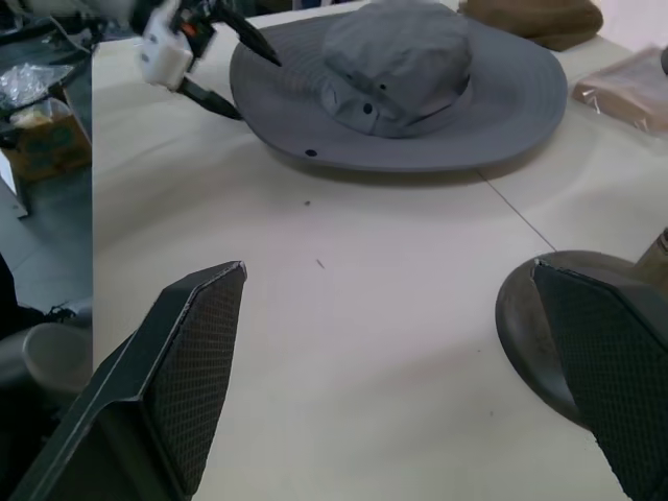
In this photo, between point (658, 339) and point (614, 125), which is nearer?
point (658, 339)

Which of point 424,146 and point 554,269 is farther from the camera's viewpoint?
point 424,146

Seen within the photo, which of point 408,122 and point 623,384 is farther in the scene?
point 408,122

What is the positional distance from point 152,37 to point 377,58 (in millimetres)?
187

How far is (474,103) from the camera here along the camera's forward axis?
17.12 inches

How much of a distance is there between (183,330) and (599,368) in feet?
0.250

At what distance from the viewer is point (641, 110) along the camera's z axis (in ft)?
1.392

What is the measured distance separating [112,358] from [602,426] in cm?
8.7

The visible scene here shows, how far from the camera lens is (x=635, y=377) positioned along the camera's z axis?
0.223ft

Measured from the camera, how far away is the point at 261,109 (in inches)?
16.23

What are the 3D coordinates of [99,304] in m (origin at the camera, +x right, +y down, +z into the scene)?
(-0.178, 0.042, 0.318)

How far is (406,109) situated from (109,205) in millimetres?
284

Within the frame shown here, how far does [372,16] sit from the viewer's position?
1.317ft

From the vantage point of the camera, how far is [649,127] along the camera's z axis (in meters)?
0.423

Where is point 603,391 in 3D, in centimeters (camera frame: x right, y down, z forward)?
(5.1, 2.6, 7.6)

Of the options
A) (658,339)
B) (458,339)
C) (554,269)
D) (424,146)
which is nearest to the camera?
(658,339)

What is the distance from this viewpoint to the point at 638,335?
67mm

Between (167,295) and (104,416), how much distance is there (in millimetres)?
25

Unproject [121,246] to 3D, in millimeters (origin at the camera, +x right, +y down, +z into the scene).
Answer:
(-168, -3, 334)

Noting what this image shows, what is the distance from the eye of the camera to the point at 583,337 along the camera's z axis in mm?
82

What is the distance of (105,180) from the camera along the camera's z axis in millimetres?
386

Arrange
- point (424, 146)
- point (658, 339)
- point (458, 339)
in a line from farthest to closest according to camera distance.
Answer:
point (424, 146) → point (458, 339) → point (658, 339)
